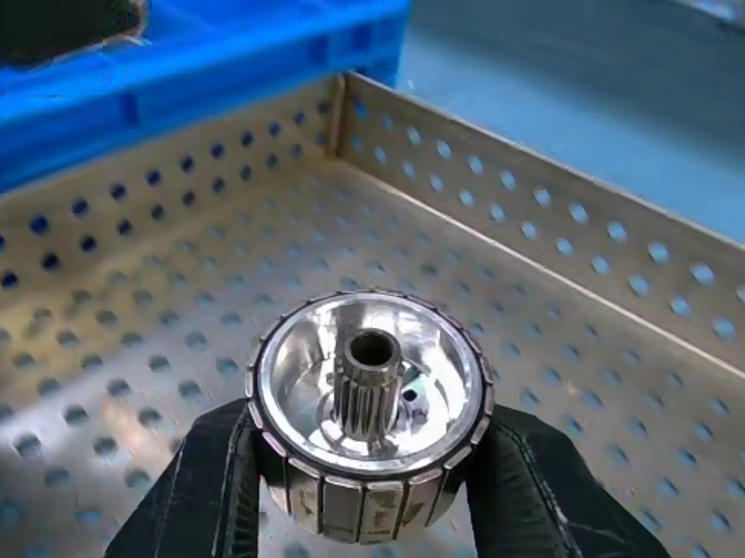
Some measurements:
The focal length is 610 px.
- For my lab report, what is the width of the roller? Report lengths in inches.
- About 1.3 in.
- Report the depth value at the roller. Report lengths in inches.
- About 3.3 in.
